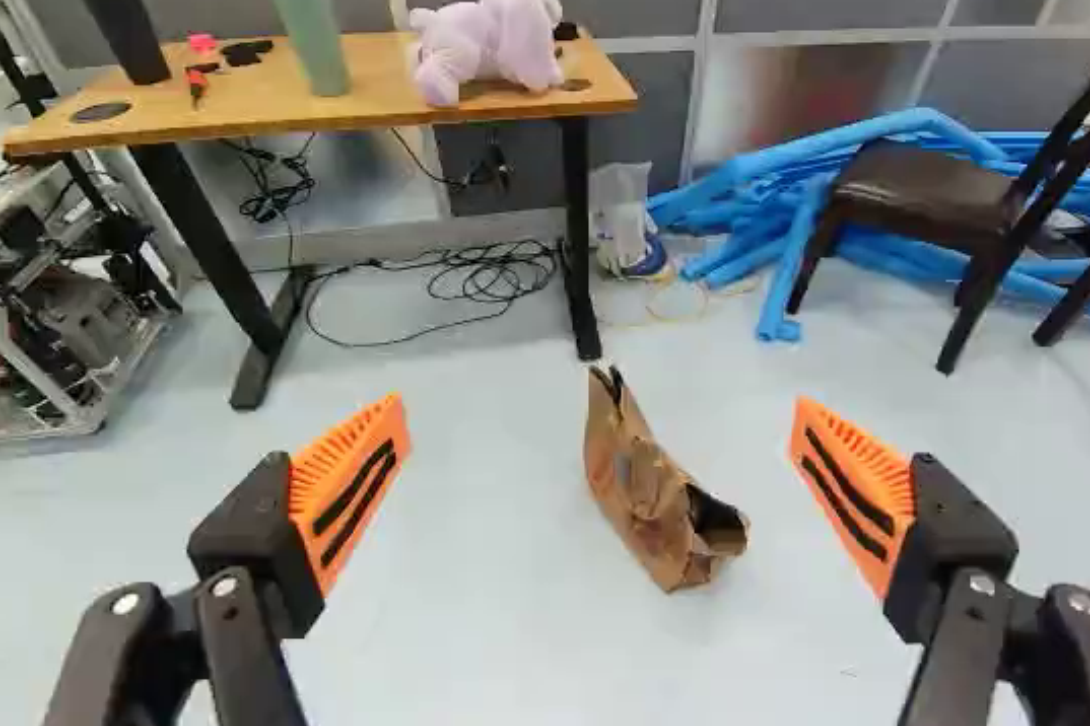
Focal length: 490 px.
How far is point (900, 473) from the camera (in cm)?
13.6
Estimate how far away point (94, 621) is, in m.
0.096
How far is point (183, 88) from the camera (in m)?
0.919
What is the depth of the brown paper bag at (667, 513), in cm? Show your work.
Physical size: about 36.1 cm
Opposite edges: (586, 419), (718, 571)
Size in pixels = sqrt((718 - 586)^2 + (571 - 419)^2) = 201 px
Distance = focal length * physical size / size in pixels = 490 * 36.1 / 201 = 88.0 cm
